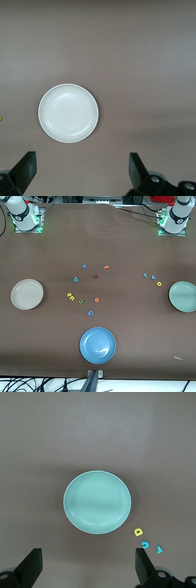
Query: How far off is the spot at pixel [78, 39] from whoever took this picture?
Result: 52.2cm
Query: How far off is the spot at pixel [43, 114] from whoever took this picture?
Result: 52.8cm
Query: How far off is the beige plate at pixel [67, 113] from whoever took this picture?
Result: 53.9cm
Query: How far off is the spot at pixel [18, 128] from whoever took this picture?
Result: 54.8cm
